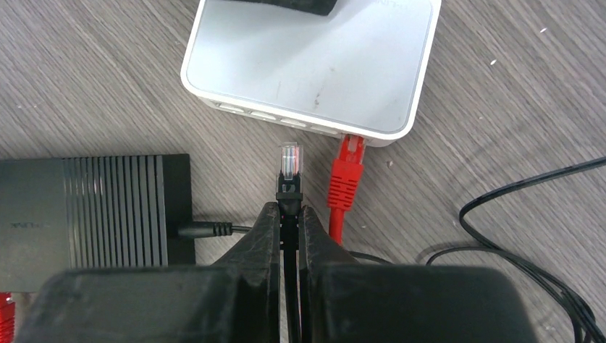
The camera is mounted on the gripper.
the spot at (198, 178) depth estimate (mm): 166
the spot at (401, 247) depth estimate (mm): 162
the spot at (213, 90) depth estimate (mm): 136
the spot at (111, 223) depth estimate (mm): 142
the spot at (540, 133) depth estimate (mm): 156
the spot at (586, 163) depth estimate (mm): 154
